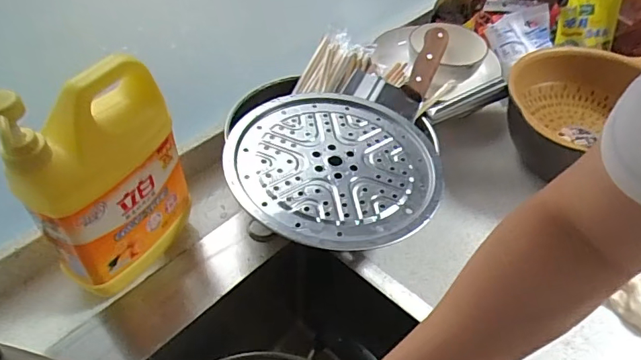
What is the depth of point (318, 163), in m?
0.536
